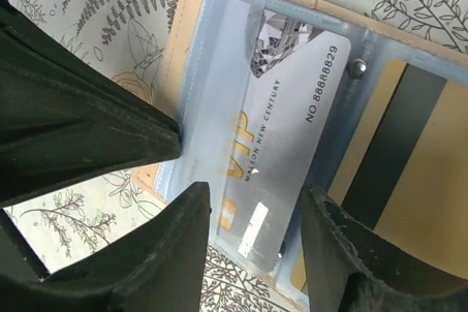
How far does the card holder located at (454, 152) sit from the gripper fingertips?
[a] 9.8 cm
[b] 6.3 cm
[b] 6.3 cm
